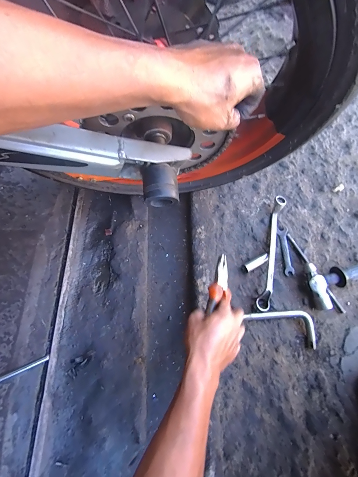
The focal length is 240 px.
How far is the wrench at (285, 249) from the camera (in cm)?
60.5
